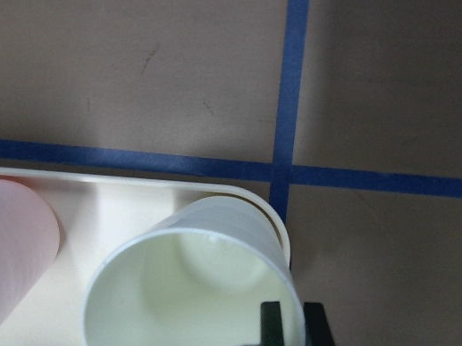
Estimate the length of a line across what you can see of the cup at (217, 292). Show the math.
Real size ≈ 7.1 cm
Endpoints: (86, 296), (294, 291)
Apparent size = √((294 − 86)² + (296 − 291)²) = 208 px
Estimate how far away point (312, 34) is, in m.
0.197
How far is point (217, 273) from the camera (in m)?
0.223
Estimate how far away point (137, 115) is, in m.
0.208
